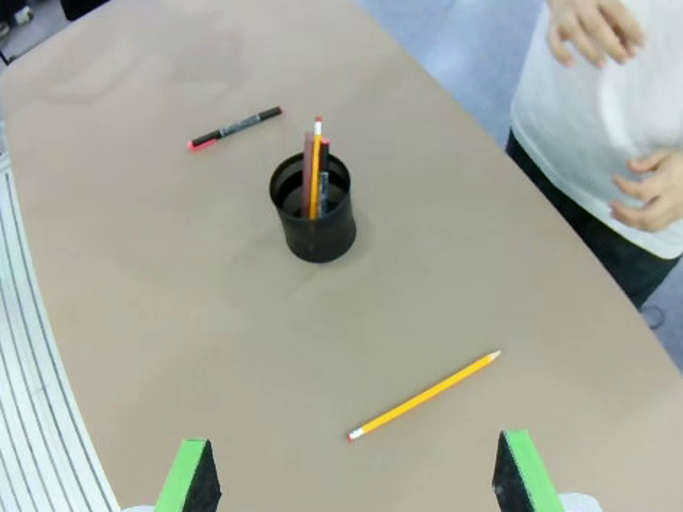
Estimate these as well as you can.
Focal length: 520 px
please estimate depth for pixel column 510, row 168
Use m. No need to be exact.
About 0.63m.
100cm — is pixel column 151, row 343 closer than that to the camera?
Yep.
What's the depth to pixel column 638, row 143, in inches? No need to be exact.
About 22in.
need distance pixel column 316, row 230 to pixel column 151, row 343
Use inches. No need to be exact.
About 9in.
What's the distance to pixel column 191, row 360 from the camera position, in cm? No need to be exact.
About 55cm.
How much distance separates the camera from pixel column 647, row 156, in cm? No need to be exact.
About 53cm.
